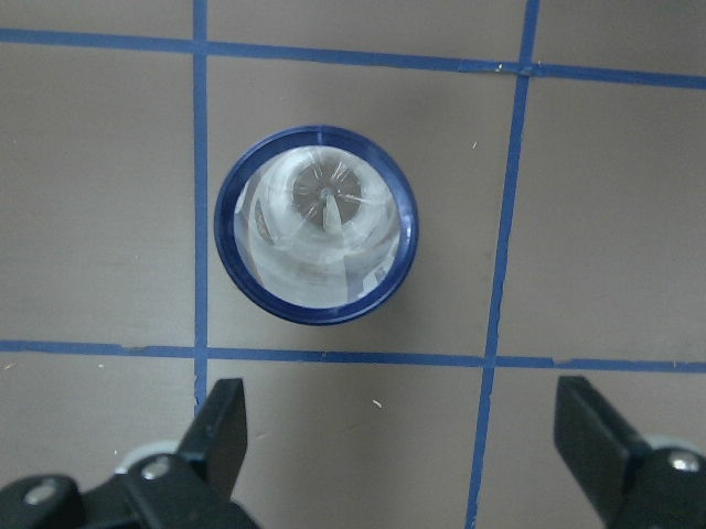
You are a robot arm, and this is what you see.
Prompt: How far is pixel (603, 227) from me, looking through this camera? (in millimetres)
Response: About 422 mm.

Prompt: Guess how far pixel (448, 412) is from the lens. (in millimetres)
Response: About 444 mm.

Prompt: Estimate, in the real 3D scene, the distance from pixel (113, 397) to pixel (603, 227). (in millimetres)
Response: About 427 mm.

Prompt: Estimate how far from the lens pixel (388, 94) is. (in millimetres)
Response: About 393 mm.

Prompt: Check: pixel (417, 110) nearer than 300 mm to camera?
Response: No.

Prompt: Estimate how far from the lens pixel (606, 158) is. (in millimetres)
Response: About 412 mm.

Prompt: distance camera pixel (113, 397)
(in millimetres)
Response: About 424 mm.

Prompt: Estimate depth: pixel (3, 476). (in millimetres)
Response: About 432 mm.

